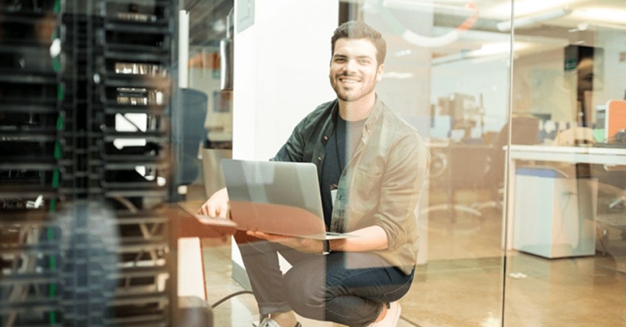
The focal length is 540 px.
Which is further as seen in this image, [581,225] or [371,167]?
[581,225]

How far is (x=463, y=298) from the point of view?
2239 mm

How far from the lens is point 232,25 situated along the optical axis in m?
0.84

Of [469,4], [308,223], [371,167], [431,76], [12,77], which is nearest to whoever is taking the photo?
[12,77]

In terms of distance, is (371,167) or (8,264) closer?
(8,264)

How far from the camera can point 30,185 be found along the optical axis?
0.23 meters

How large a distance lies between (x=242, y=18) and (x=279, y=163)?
279mm

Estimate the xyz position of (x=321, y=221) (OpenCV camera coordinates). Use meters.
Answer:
(0.02, 0.11, 1.05)

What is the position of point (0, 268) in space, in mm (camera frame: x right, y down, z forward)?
(-125, 42, 217)

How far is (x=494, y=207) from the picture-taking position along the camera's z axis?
4342 mm

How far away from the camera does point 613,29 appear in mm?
4720

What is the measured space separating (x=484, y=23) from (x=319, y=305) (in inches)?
199

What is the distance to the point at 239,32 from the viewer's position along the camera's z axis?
86 cm

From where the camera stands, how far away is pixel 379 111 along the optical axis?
4.65 feet

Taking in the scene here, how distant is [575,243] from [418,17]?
1.64 m

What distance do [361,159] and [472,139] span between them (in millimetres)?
3799

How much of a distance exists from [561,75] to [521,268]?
3.58 meters

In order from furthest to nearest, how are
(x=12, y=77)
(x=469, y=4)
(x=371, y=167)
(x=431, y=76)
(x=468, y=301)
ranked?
(x=469, y=4)
(x=431, y=76)
(x=468, y=301)
(x=371, y=167)
(x=12, y=77)

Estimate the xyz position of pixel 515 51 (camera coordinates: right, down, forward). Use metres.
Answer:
(2.48, -1.38, 6.58)

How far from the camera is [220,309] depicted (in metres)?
0.80

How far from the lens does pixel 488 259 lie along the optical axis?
9.99 ft

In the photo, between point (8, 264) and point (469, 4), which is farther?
point (469, 4)

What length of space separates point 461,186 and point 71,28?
435cm
